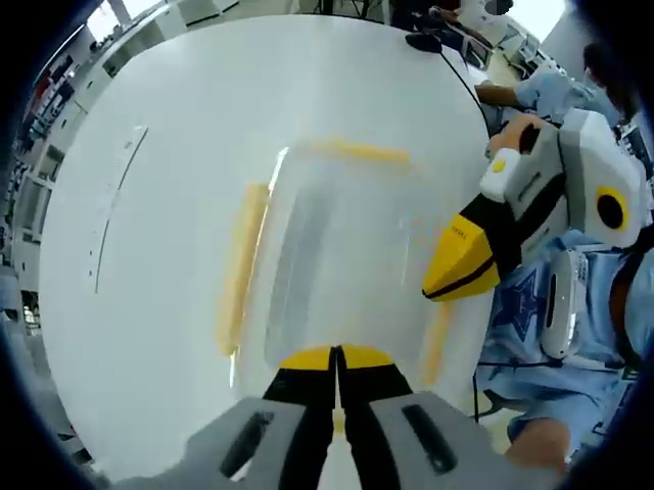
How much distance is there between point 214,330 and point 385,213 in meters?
0.215

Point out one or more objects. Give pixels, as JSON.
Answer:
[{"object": "clear storage box", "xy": [327, 240]}, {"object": "white table", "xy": [153, 121]}]

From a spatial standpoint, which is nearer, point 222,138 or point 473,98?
point 222,138

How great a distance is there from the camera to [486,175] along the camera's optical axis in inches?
3.66

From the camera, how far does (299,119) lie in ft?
0.755

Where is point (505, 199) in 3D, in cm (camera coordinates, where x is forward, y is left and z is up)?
(8.1, -8.7, 2.3)

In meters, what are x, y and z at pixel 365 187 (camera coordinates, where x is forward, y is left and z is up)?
(0.219, -0.034, 0.060)

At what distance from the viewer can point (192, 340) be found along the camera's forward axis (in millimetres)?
181

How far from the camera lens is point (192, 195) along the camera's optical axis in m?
0.208

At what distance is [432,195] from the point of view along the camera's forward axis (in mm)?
223

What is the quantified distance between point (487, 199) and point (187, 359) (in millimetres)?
303

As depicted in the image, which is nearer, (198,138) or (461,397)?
(461,397)

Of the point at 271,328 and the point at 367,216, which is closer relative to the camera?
the point at 271,328

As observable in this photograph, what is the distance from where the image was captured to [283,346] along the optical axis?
188 millimetres

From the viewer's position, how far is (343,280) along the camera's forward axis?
0.202 metres

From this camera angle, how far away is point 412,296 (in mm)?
203

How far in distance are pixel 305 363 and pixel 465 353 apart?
0.217m

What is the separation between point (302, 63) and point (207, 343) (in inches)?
16.11
